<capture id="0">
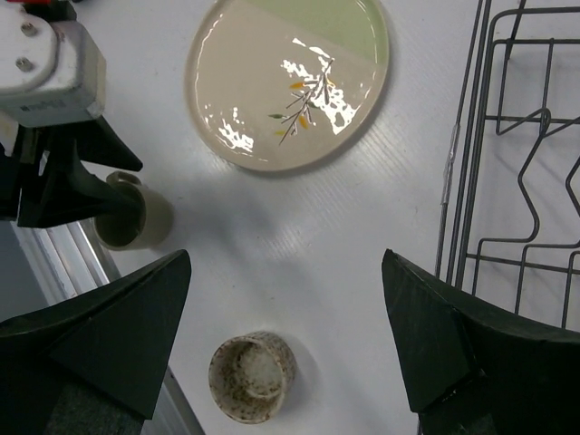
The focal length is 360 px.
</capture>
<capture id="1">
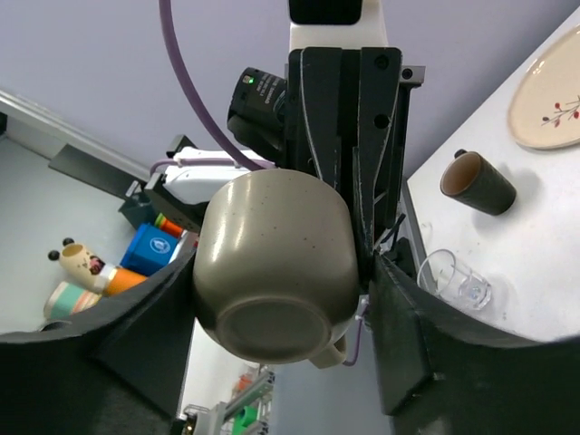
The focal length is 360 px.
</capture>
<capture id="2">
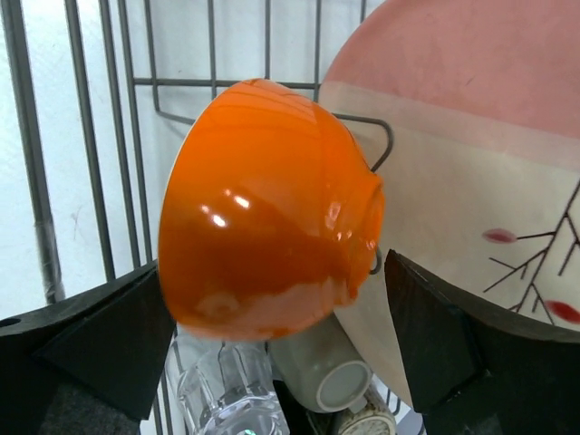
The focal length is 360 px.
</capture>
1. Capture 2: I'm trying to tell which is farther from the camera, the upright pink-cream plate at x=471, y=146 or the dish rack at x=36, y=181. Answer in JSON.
{"answer": "upright pink-cream plate"}
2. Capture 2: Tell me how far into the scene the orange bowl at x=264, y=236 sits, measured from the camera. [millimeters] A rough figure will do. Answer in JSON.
{"answer_mm": 113}
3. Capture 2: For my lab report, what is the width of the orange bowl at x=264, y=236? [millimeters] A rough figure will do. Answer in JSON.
{"answer_mm": 81}
